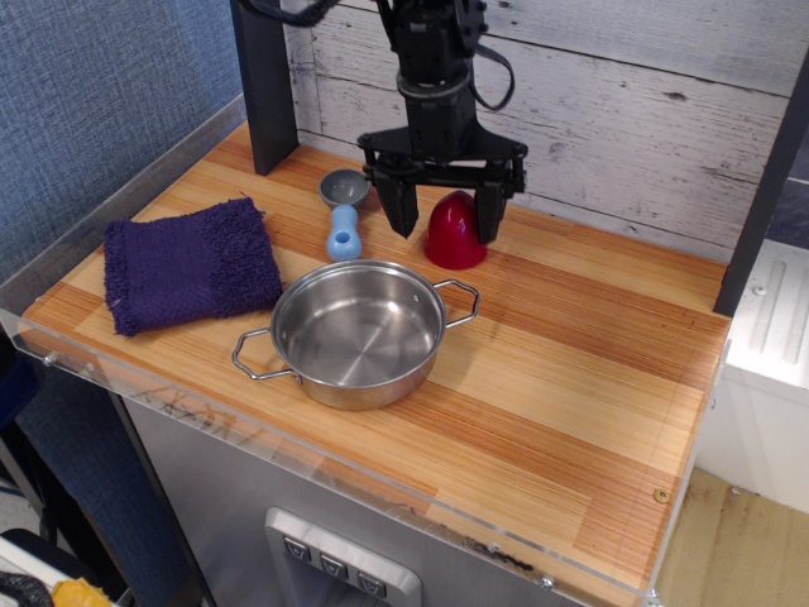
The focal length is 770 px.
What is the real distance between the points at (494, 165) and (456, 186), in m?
0.028
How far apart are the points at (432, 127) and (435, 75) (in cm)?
3.3
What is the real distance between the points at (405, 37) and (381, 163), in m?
0.092
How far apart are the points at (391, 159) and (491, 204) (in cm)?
6.6
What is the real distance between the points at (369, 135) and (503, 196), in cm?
9.0
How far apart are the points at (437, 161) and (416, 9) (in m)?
0.084
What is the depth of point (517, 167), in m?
0.443
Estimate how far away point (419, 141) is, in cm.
44.0
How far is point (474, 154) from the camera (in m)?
0.440
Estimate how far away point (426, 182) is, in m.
0.470
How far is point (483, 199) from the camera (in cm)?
45.3
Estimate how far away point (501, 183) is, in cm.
44.3
